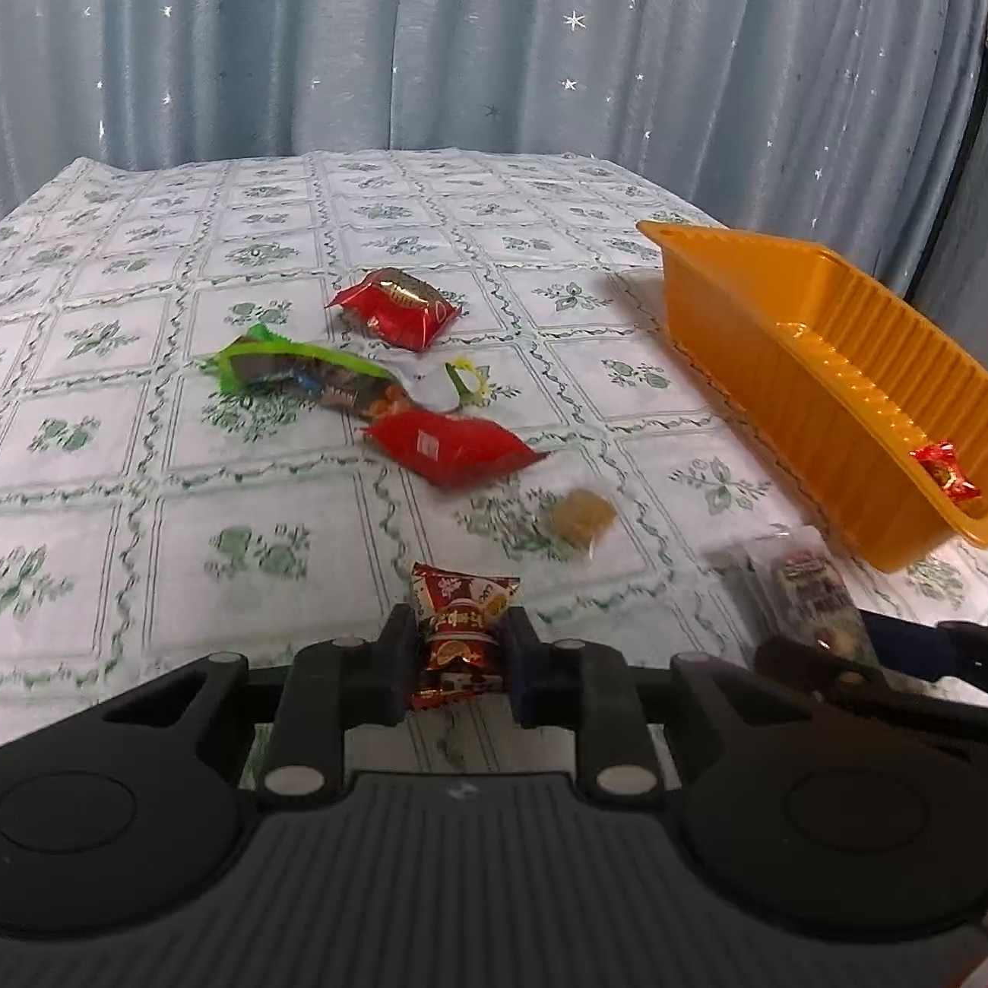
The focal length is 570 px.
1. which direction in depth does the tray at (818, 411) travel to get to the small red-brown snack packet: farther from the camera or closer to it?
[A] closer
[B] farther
A
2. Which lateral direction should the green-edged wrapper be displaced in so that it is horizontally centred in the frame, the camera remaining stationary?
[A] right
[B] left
A
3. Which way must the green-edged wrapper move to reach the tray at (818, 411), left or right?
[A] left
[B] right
B
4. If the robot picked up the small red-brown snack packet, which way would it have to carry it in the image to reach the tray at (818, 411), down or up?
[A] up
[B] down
A
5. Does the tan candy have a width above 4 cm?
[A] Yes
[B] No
B
